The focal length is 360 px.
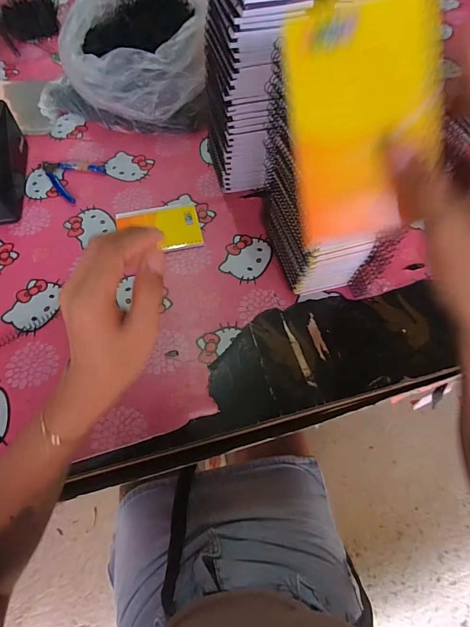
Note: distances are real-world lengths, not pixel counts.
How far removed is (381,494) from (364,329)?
1.012 m

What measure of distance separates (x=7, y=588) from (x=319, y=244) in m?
0.449

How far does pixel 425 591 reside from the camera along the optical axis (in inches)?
46.42

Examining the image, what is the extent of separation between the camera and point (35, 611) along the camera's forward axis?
1.086 meters

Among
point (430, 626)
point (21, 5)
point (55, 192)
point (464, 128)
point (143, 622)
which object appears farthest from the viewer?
point (430, 626)

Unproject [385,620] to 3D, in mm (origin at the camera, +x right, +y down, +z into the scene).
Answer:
(435, 893, 1138)

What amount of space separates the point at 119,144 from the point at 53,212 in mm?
193

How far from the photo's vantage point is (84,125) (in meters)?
0.693

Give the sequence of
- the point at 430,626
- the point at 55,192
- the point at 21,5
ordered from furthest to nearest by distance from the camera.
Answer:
the point at 430,626 > the point at 21,5 > the point at 55,192

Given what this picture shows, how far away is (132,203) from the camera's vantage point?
23.77 inches

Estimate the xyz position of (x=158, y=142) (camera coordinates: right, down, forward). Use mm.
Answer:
(-147, -329, 669)

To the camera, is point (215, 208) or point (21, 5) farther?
point (21, 5)

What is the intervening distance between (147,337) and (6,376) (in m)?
0.310

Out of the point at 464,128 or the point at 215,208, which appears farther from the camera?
the point at 464,128

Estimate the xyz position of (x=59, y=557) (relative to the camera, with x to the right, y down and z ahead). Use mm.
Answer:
(-553, 767, 1150)

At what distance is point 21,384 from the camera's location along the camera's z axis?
0.458 metres

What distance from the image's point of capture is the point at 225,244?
22.47 inches

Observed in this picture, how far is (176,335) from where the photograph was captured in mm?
500

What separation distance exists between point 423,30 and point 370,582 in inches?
56.02

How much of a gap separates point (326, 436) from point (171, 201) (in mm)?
1028

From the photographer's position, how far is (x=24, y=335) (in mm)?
487

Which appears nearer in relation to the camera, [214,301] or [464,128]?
[214,301]

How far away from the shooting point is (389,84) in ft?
0.669
